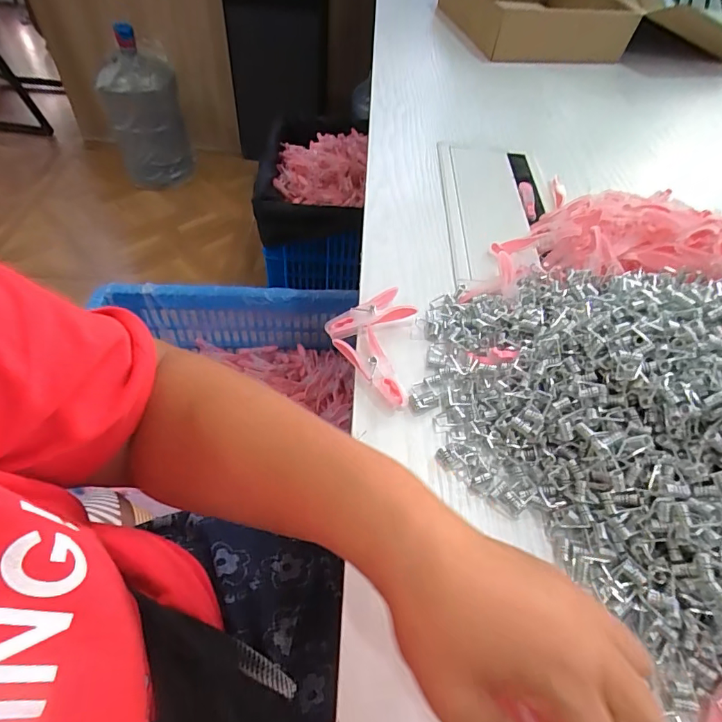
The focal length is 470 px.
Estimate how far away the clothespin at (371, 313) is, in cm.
41.9
